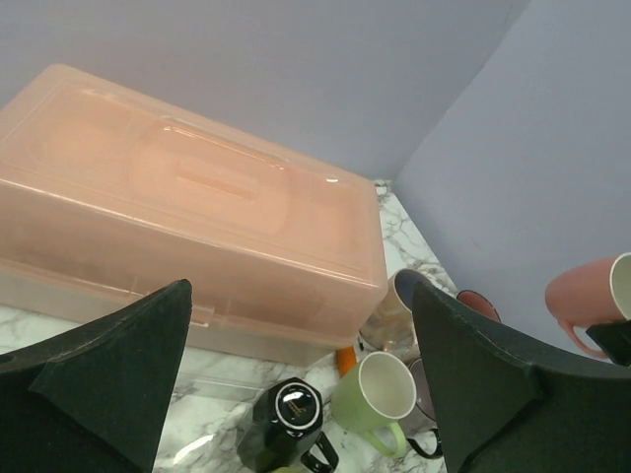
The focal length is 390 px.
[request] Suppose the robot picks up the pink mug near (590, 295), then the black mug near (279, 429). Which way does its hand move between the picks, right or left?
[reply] Left
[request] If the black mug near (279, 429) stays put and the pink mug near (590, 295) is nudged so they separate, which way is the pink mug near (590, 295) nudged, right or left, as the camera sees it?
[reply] Right
